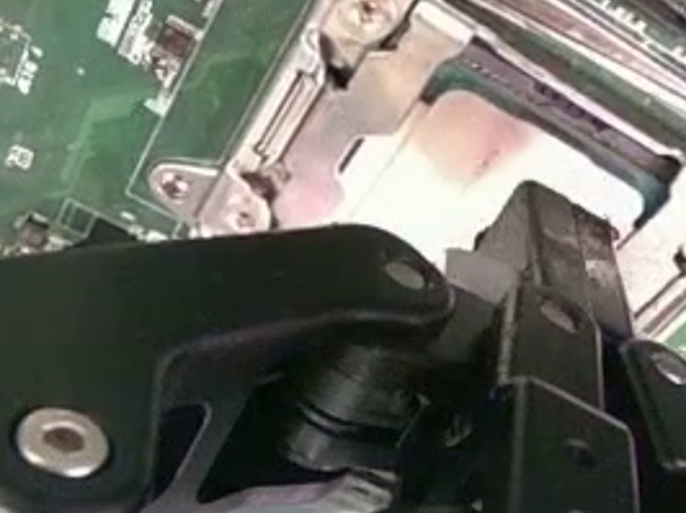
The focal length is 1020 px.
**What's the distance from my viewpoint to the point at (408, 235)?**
around 6.9 inches

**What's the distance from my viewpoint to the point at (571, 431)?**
around 3.6 inches

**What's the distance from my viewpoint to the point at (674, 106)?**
around 6.2 inches

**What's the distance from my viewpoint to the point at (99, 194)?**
around 7.6 inches

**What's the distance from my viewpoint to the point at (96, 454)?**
around 2.9 inches

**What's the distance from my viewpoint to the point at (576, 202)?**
around 6.5 inches

